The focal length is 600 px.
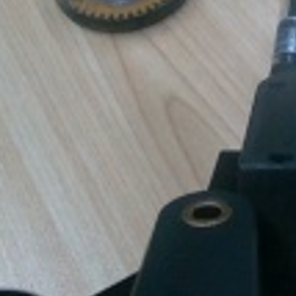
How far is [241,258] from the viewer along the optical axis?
66 millimetres

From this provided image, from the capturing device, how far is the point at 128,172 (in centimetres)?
18.5

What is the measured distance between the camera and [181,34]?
0.210 metres

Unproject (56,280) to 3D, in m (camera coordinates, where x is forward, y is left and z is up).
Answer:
(0.173, 0.022, -0.034)

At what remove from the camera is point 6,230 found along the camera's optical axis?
183 mm

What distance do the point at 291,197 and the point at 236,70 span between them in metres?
0.129

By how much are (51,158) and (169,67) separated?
4.7 centimetres

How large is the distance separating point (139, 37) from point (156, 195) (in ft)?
0.200

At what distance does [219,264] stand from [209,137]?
123 mm

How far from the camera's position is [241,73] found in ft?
0.648

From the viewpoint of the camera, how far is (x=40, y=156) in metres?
0.194

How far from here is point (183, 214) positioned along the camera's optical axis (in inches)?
2.94

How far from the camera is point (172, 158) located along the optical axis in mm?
185

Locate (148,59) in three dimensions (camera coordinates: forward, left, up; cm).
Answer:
(20.7, -0.1, 3.0)

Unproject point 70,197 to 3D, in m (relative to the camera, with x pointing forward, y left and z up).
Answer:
(0.185, 0.020, -0.014)

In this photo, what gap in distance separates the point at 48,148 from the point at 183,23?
0.062 metres

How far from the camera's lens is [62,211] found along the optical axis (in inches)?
7.20
